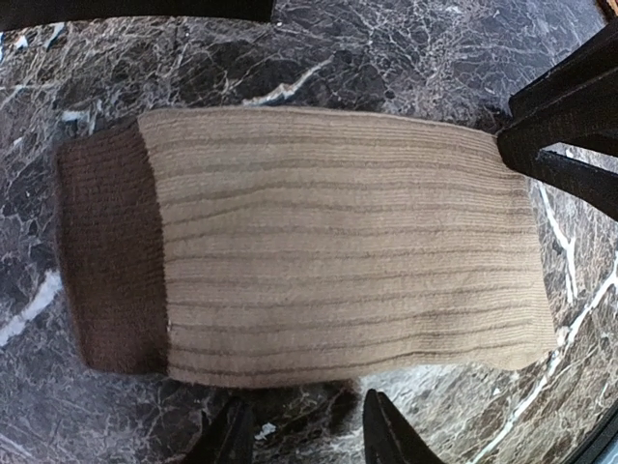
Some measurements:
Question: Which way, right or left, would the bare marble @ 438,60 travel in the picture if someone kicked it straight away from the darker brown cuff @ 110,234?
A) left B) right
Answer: B

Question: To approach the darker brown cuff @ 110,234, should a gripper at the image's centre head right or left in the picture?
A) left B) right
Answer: A

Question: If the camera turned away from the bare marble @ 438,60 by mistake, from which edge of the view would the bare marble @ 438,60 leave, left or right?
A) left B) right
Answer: B

